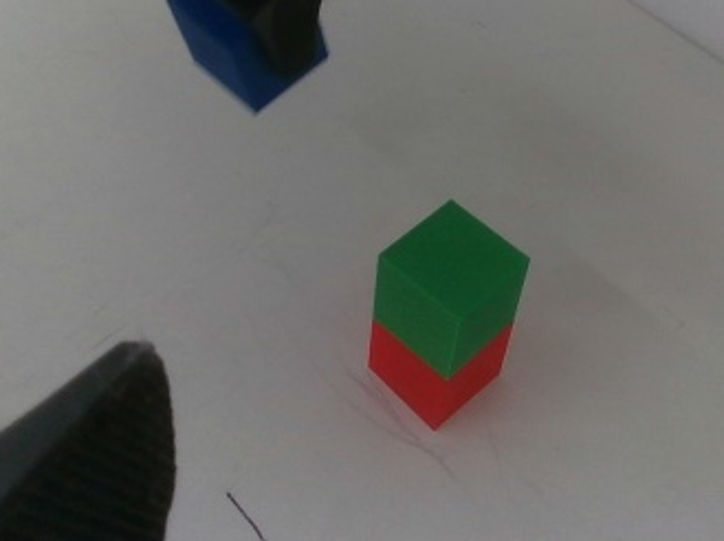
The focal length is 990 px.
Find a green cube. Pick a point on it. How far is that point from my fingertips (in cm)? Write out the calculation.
Where the fingertips would meet: at (480, 409), depth ≈ 11.9 cm
Green cube: at (452, 273), depth ≈ 43.2 cm
Ahead = object depth − fingertip depth = 43.2 − 11.9 = 31.3 cm
Right of the fingertips ≈ 0.5 cm
Down from the fingertips ≈ 2.5 cm
Distance = √(ahead² + right² + down²) = √(31.3² + 0.5² + 2.5²) = 31.4 cm
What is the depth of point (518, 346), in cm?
53.8
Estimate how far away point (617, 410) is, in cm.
51.7
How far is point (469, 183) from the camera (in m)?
0.613
